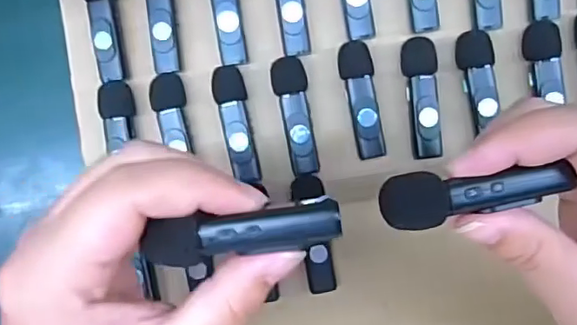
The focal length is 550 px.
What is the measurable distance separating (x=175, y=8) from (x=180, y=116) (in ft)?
0.202

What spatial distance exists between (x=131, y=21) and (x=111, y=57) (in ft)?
0.086

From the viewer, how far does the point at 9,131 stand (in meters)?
0.336

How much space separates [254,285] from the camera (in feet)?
0.566

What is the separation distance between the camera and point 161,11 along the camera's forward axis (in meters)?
0.304

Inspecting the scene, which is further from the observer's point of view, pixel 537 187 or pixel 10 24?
pixel 10 24

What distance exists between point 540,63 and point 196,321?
0.235m

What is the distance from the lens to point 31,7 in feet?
1.057

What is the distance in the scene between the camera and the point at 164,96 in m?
0.307

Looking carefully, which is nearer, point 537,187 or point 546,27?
point 537,187

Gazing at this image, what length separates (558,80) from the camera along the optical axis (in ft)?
0.980

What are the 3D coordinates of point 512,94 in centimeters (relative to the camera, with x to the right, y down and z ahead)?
(12.4, -3.8, 30.8)

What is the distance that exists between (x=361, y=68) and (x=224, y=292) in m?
0.173

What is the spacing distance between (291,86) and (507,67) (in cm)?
12.1

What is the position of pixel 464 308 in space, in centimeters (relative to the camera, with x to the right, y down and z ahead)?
(9.9, 8.2, 31.2)

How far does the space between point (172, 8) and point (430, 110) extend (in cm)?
15.2

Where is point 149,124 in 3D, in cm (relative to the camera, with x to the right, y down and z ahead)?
(-7.8, -2.1, 31.1)

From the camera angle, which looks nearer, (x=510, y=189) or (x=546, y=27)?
(x=510, y=189)

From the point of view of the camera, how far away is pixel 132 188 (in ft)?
0.519

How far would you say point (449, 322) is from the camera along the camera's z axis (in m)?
0.314

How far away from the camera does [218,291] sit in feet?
0.564
